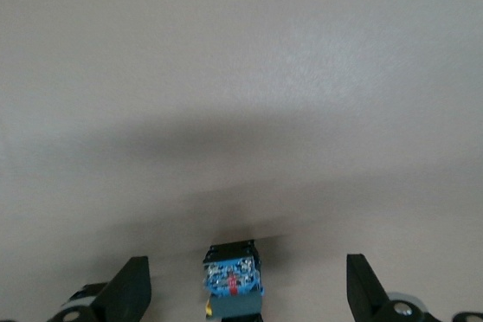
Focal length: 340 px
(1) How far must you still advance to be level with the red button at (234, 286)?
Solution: 45 millimeters or so.
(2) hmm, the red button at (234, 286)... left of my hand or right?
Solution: It's left for the red button at (234, 286).
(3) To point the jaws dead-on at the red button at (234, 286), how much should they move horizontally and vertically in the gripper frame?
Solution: The gripper should go 12 millimeters to the left and 39 millimeters down.
